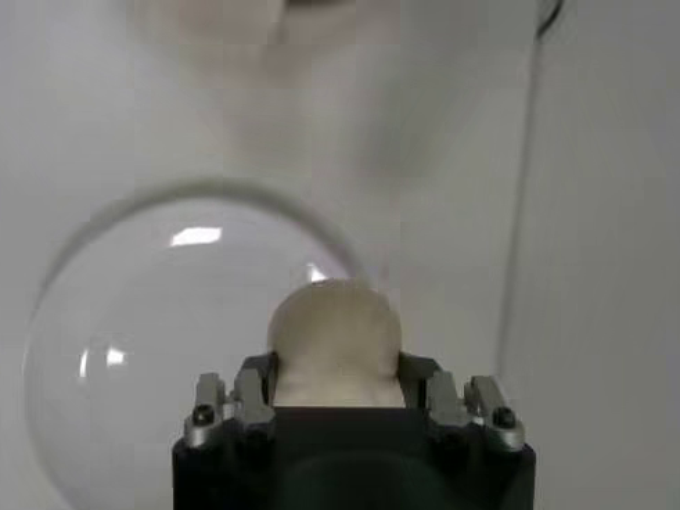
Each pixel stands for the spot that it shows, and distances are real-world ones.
How far is the point at (69, 81) located from the point at (153, 464)? Answer: 364 millimeters.
Can you estimate how far the point at (550, 43) is from the point at (621, 440)? Answer: 418 millimeters.
What depth does the camera see the point at (20, 51) at? Answer: 389 millimeters.
Can you tell me which is farther away, the point at (594, 434) or the point at (550, 43)? Answer: The point at (550, 43).
Measure the straight-line distance from the point at (54, 270) to the point at (20, 51). Answer: 198 millimeters.
